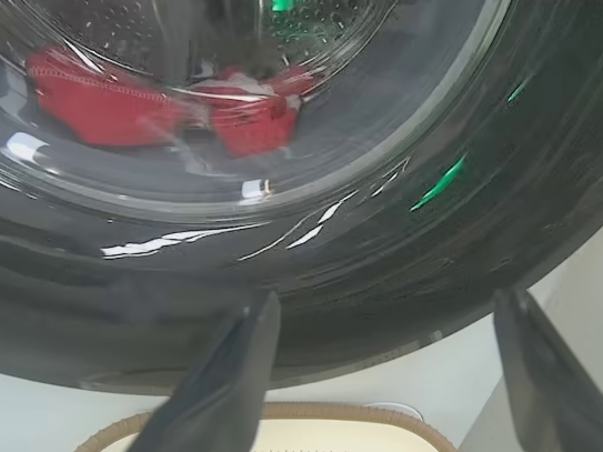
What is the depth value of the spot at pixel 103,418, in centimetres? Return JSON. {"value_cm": 41.2}
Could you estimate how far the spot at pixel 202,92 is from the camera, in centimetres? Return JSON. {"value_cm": 35.0}
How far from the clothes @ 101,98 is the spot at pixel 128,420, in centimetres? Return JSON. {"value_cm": 21.9}
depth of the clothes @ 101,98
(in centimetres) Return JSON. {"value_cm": 33.9}
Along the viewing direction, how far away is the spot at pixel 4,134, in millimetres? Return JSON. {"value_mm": 312}
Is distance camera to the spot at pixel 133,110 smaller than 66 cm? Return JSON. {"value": true}
